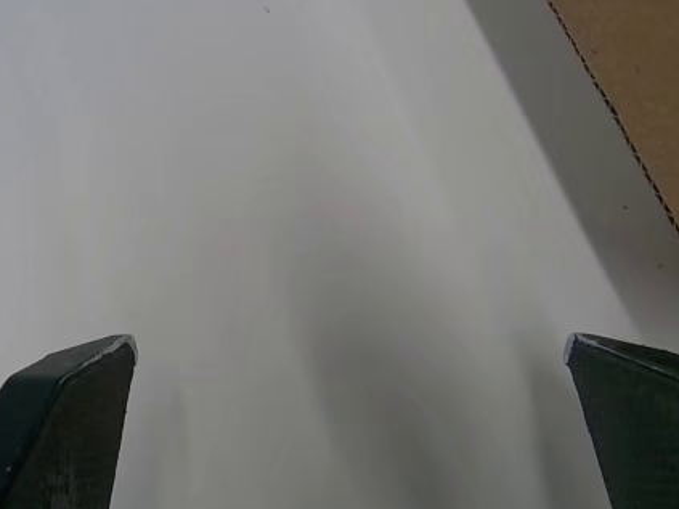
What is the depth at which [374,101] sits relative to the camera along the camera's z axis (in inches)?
6.43

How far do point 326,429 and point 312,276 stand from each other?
0.035 m

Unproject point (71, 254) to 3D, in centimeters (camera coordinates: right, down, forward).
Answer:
(-6.9, 0.0, 15.9)

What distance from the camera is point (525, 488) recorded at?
0.116 m

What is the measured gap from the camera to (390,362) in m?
0.132

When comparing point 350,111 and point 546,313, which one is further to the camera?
point 350,111

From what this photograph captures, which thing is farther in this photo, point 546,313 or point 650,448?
point 546,313

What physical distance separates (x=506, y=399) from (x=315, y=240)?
2.16 inches

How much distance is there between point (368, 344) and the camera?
13.4 cm

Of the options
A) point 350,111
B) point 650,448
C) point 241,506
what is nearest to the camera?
point 650,448

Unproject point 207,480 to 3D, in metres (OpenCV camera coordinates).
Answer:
(-0.027, 0.047, 0.128)

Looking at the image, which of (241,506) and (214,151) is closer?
(241,506)

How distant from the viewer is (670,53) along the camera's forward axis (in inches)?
5.53

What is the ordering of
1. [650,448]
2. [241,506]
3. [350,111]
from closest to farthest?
[650,448] → [241,506] → [350,111]

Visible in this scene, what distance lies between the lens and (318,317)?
5.48 inches

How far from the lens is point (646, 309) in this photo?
4.94 inches

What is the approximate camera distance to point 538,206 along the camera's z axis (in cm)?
14.2

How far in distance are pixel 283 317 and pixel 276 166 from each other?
0.040m

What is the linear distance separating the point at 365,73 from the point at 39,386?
124 mm

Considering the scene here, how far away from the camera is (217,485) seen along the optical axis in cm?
12.7

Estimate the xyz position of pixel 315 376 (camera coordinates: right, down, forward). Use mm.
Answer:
(-5, 26, 134)

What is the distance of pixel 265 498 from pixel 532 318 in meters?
0.065

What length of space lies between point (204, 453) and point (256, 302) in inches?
1.39
